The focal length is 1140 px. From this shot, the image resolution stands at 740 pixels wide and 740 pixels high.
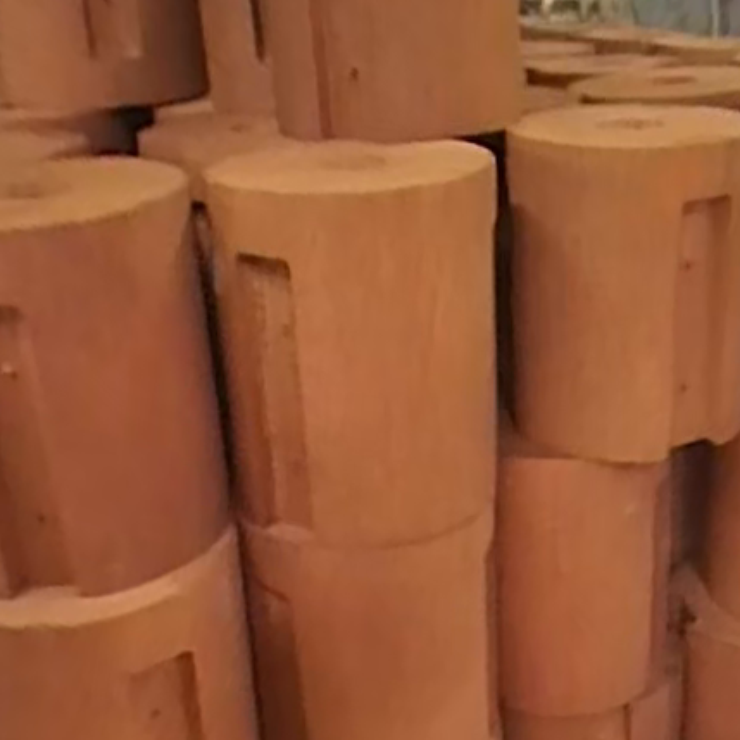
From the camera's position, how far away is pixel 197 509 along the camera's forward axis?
32.1 centimetres

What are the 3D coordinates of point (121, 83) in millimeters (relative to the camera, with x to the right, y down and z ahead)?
(-96, -111, 451)

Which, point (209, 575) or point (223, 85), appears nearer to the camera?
point (209, 575)

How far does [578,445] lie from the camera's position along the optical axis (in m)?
0.358

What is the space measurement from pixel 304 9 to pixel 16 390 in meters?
0.145

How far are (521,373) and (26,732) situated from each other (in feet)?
0.572

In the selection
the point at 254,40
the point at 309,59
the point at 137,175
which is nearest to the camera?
the point at 137,175

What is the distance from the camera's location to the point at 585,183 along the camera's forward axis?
327 mm

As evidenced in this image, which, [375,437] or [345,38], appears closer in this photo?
[375,437]

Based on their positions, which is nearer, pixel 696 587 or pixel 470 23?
pixel 470 23

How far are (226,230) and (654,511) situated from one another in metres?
0.177

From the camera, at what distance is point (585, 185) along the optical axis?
0.327 meters

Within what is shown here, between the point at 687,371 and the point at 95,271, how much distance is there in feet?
0.604

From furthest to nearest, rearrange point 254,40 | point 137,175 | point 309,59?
point 254,40
point 309,59
point 137,175

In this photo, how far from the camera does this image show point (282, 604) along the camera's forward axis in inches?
13.84

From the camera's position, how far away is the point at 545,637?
39.1 centimetres

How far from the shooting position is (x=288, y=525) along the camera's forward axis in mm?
332

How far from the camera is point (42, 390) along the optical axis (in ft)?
0.943

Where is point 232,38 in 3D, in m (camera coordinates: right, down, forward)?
(-0.051, -0.122, 0.425)

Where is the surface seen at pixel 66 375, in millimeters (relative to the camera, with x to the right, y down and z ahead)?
(-73, 1, 284)

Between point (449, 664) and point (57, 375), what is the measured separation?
5.58 inches

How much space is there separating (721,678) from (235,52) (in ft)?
0.977

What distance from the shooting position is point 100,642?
0.977ft
